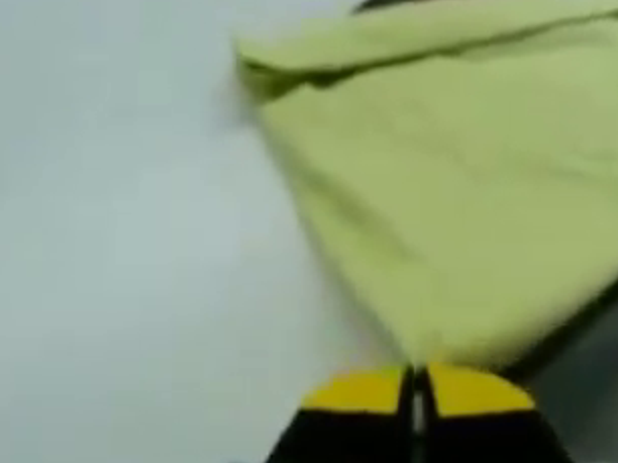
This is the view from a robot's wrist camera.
Question: Point (104, 316) closer than 9 centimeters to the lens? (yes/no)
Answer: No.

Question: Does point (590, 251) sit beyond the 8 centimeters mark from the camera? (yes/no)
Answer: Yes.

Question: Depth of the yellow-green garment at (495, 164) from the viewer?
Answer: About 19.3 centimeters.

Question: Is point (330, 282) out past 7 centimeters from the camera? (yes/no)
Answer: Yes.

